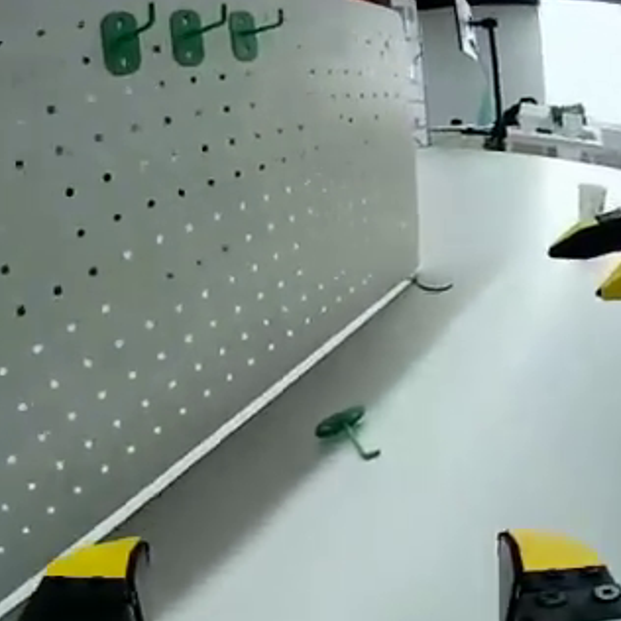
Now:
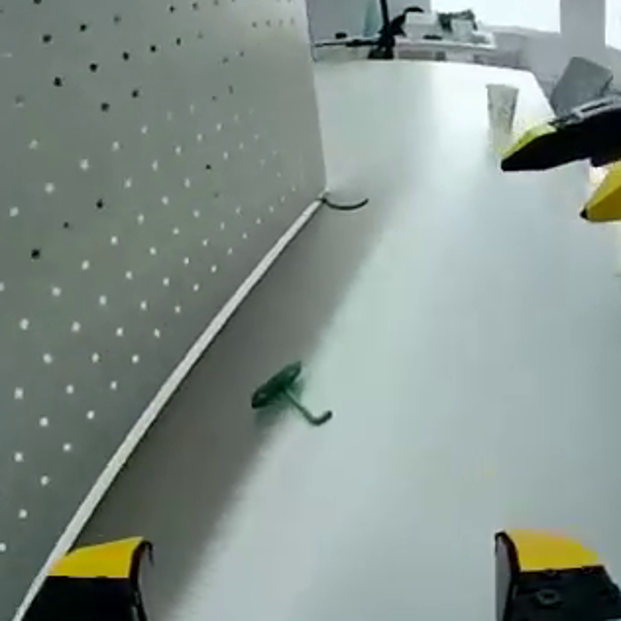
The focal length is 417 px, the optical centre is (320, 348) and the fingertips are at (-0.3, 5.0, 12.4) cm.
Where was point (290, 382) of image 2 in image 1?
[352, 421]
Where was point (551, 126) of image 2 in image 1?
[596, 220]
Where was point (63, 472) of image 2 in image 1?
[122, 467]
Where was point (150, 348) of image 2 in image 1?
[221, 388]
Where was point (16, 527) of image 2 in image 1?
[69, 498]
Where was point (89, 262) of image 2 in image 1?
[182, 306]
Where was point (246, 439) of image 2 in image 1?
[306, 461]
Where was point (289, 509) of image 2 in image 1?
[325, 522]
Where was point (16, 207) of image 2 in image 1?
[131, 250]
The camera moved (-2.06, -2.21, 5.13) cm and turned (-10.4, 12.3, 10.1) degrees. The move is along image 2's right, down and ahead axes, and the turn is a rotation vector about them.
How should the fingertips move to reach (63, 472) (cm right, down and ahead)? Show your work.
Same point in image 1: (122, 467)
Lens distortion: too large to triangulate
Depth: about 21.3 cm
Right of the camera: about -15.8 cm
Down from the camera: about 7.7 cm
From the fingertips = (right, down, depth) - fingertips = (-15.8, 7.7, 21.3) - (-0.3, 5.0, 12.4) = (-15.5, 2.7, 8.9) cm
Would the fingertips close on that exact spot? no
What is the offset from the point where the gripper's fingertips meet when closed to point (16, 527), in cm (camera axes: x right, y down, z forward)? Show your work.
Same point in image 1: (69, 498)
Lens distortion: too large to triangulate
Depth: about 17.7 cm
Right of the camera: about -17.6 cm
Down from the camera: about 10.4 cm
From the fingertips = (right, down, depth) - fingertips = (-17.6, 10.4, 17.7) - (-0.3, 5.0, 12.4) = (-17.3, 5.4, 5.3) cm
Would the fingertips close on that exact spot? no
